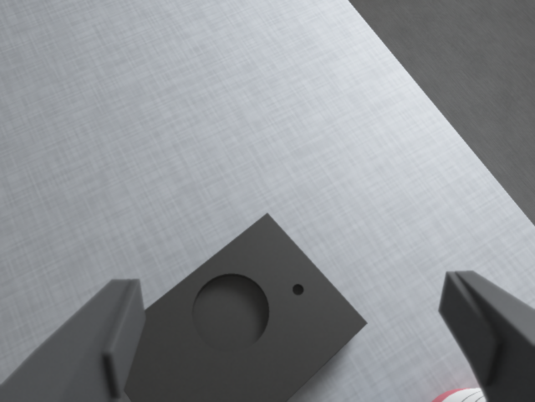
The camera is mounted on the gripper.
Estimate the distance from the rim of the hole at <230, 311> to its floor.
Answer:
7mm.
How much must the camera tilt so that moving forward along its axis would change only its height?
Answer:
22°.
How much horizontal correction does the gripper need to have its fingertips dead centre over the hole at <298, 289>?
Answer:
32mm.
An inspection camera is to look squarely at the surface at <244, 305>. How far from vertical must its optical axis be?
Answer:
0°.
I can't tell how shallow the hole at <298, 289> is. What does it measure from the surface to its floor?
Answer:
5mm.
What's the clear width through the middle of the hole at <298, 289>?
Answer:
7mm.
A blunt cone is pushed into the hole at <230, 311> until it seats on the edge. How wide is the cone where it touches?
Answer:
45mm.
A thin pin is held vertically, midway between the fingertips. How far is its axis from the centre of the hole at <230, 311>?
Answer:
28mm.
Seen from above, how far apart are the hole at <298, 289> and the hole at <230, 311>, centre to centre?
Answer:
42mm.
